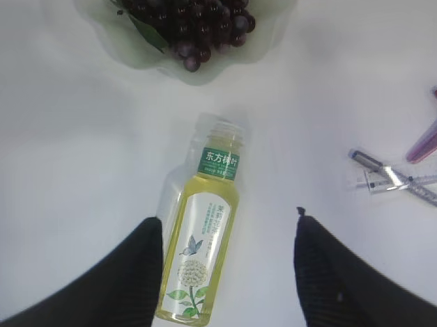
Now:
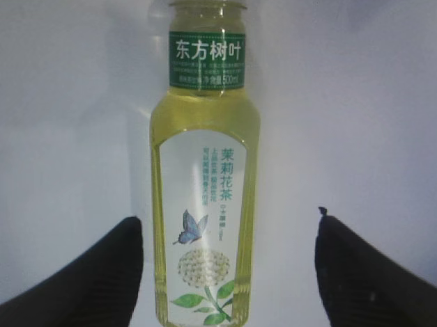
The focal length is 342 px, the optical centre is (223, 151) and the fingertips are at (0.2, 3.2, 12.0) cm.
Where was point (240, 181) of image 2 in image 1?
[224, 225]
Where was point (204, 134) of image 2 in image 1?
[211, 195]
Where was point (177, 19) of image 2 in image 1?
[210, 143]
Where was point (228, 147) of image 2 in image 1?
[221, 205]
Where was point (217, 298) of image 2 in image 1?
[195, 297]
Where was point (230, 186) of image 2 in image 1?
[218, 226]
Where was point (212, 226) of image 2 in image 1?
[203, 247]
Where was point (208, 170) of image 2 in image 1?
[209, 214]
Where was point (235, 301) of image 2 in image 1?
[204, 304]
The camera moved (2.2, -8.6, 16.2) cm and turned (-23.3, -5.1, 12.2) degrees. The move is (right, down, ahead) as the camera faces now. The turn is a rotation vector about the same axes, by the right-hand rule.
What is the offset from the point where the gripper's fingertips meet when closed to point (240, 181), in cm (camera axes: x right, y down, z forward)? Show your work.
Match in image 1: (224, 225)
Lens distortion: small
Without the rotation = (224, 225) rotated by (23.3, 5.1, -12.2) degrees = (255, 80)
Shift in y = 80 - 181 = -101 px
Pixels from centre = 80 - 151 = -71 px
Depth = (focal length · move down - pixels from centre · move ahead) / shift = (342 · (-8.6) - (-71) · 16.2) / (-101) = (-2941.2 - (-1150.2)) / (-101) = -1791 / (-101) = 17.7 cm
Right of the camera = (x - centre x) · depth / focal length = (240 - 223) · 17.7 / 342 = 0.9 cm
Down from the camera = (y - centre y) · depth / focal length = (181 - 151) · 17.7 / 342 = 1.6 cm
From the fingertips = (right, down, depth) - fingertips = (0.9, 1.6, 17.7) - (0.2, 3.2, 12.0) = (0.7, -1.6, 5.7) cm
Between the fingers? no
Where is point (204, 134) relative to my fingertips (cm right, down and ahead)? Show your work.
Match in image 1: (211, 195)
Lens distortion: small
Without the rotation = (211, 195) rotated by (23.3, 5.1, -12.2) degrees = (236, 52)
Shift in y = 52 - 134 = -82 px
Pixels from centre = 52 - 151 = -99 px
Depth = (focal length · move down - pixels from centre · move ahead) / shift = (342 · (-8.6) - (-99) · 16.2) / (-82) = (-2941.2 - (-1603.8)) / (-82) = -1337.4 / (-82) = 16.3 cm
Right of the camera = (x - centre x) · depth / focal length = (204 - 223) · 16.3 / 342 = -0.9 cm
Down from the camera = (y - centre y) · depth / focal length = (134 - 151) · 16.3 / 342 = -0.8 cm
From the fingertips = (right, down, depth) - fingertips = (-0.9, -0.8, 16.3) - (0.2, 3.2, 12.0) = (-1.1, -4.0, 4.3) cm
Between the fingers? no
